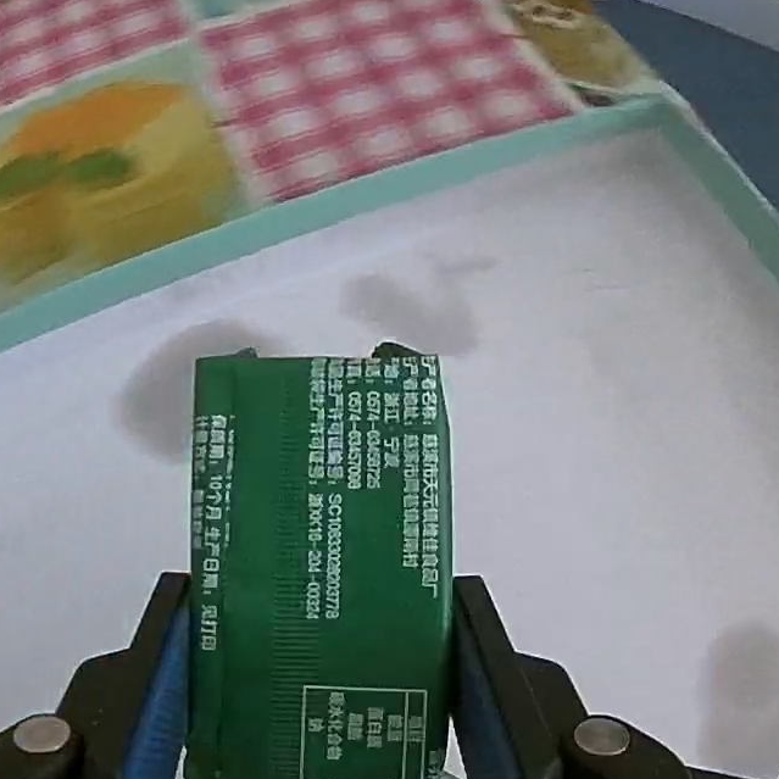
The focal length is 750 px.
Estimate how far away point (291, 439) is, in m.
0.109
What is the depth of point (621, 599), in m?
0.176
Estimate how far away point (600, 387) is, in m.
0.203
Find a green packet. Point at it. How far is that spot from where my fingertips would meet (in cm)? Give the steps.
Where the fingertips would meet: pixel (316, 602), depth ≈ 12.9 cm
Green packet: pixel (322, 529), depth ≈ 10.5 cm
Ahead = object depth - fingertip depth = 10.5 - 12.9 = -2.4 cm
Right of the fingertips ≈ 0.1 cm
Down from the fingertips ≈ -1.8 cm
Straight-line distance = √(ahead² + right² + down²) = √((-2.4)² + 0.1² + (-1.8)²) = 3.0 cm
